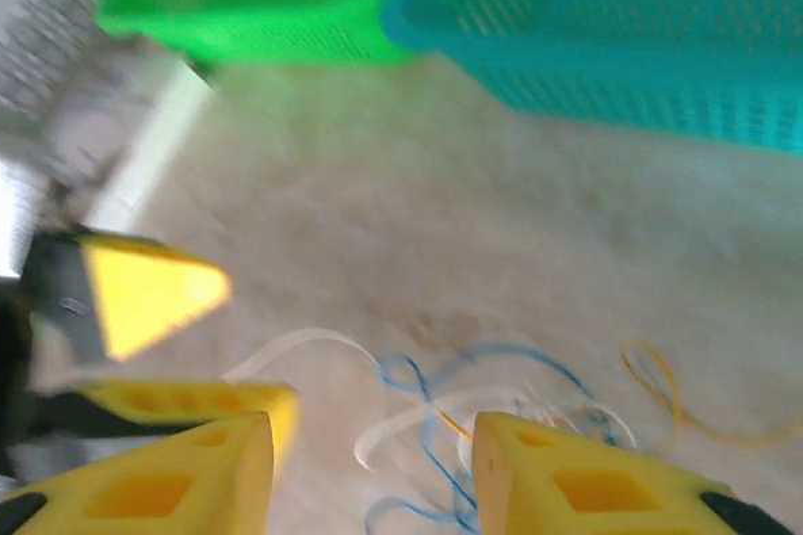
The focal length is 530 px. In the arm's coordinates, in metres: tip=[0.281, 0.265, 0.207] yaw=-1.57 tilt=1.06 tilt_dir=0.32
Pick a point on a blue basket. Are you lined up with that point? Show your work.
Blue basket: pixel (638, 15)
Spot straight below the gripper: (576, 501)
Error right in the image ≈ 0.089 m
Error up in the image ≈ 0.265 m
Image right, in the arm's axes = (cos(yaw), sin(yaw)) = (cos(-1.57), sin(-1.57)) = (0.001, -1.000)
Image up, in the arm's axes = (-sin(yaw), cos(yaw)) = (1.000, 0.001)
Move = error right * image right + error up * image up = 0.089 * (0.001, -1.000) + 0.265 * (1.000, 0.001) = (0.265, -0.089) m
Target = tip + move = (0.281, 0.265) + (0.265, -0.089) = (0.546, 0.176) m
Distance to move = sqrt(0.265^2 + (-0.089)^2) = 0.280 m
Lined up (within 0.02 m)? 0.280 >= 0.02, so no
